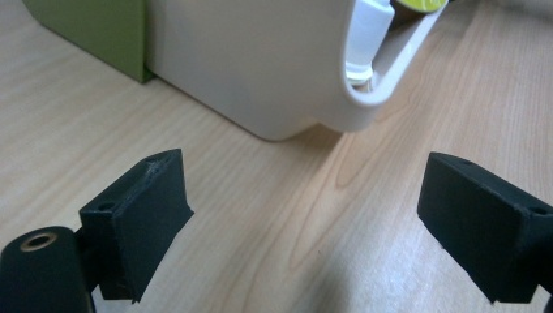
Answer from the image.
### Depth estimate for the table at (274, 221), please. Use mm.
Roughly 136 mm

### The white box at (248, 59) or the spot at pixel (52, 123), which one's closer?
The white box at (248, 59)

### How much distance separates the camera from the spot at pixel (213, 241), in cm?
Roughly 12.8 cm

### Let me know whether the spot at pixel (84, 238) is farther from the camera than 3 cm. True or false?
True

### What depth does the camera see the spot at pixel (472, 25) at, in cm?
Roughly 26.3 cm

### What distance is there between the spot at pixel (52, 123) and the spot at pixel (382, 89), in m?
Roughly 0.179 m

